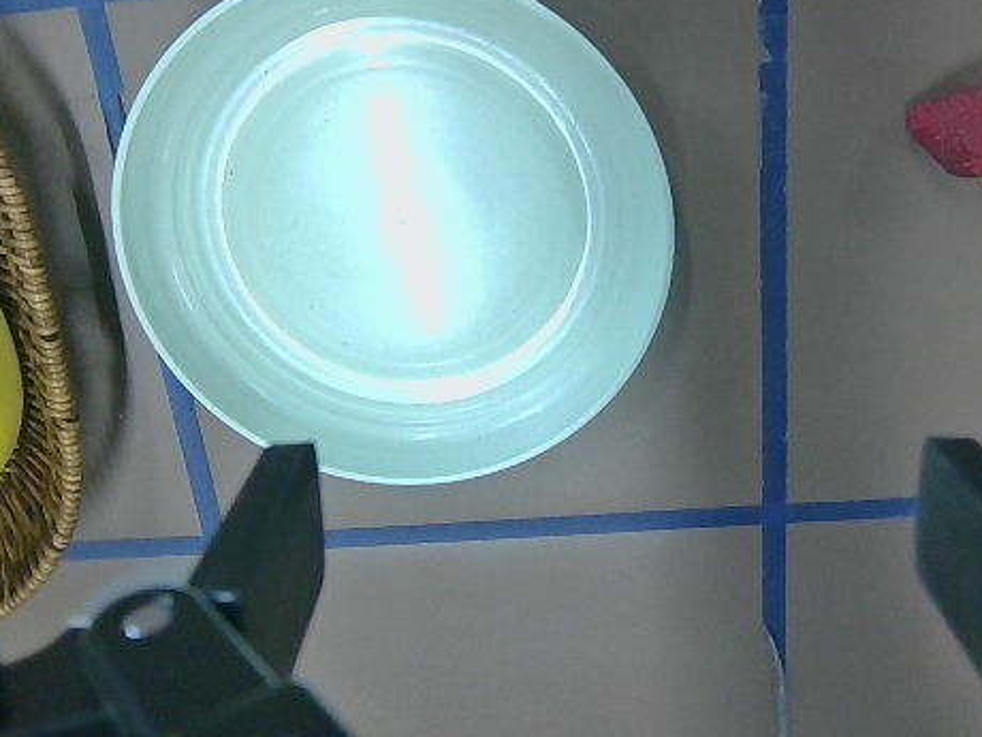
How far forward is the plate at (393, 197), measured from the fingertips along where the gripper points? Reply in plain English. The remaining forward travel before the fingers are even with the plate at (393, 197) is 20.8 centimeters.
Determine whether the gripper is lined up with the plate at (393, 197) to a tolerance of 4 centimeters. nope
